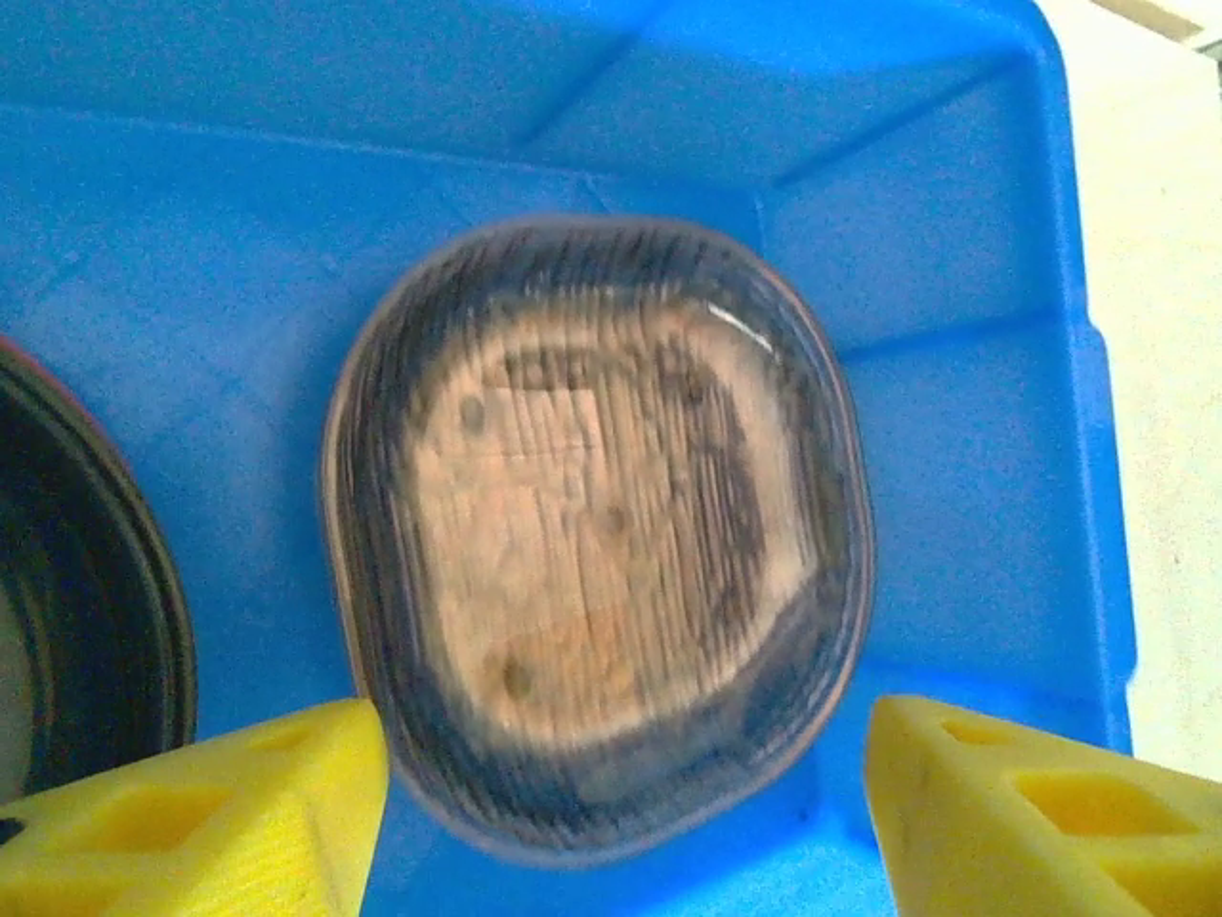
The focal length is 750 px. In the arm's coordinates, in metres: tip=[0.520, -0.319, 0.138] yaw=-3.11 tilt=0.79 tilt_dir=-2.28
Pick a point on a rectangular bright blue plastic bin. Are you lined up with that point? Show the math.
Rectangular bright blue plastic bin: pixel (226, 172)
Spot straight below the gripper: (420, 657)
Error right in the image ≈ -0.039 m
Error up in the image ≈ 0.105 m
Image right, in the arm's axes = (cos(yaw), sin(yaw)) = (cos(-3.11), sin(-3.11)) = (-1.000, -0.032)
Image up, in the arm's axes = (-sin(yaw), cos(yaw)) = (0.032, -1.000)
Move = error right * image right + error up * image up = -0.039 * (-1.000, -0.032) + 0.105 * (0.032, -1.000) = (0.042, -0.104) m
Goal = tip + move = (0.520, -0.319) + (0.042, -0.104) = (0.562, -0.423) m
Length of the move = sqrt(0.042^2 + (-0.104)^2) = 0.112 m
Lined up (within 0.02 m)? 0.112 >= 0.02, so no
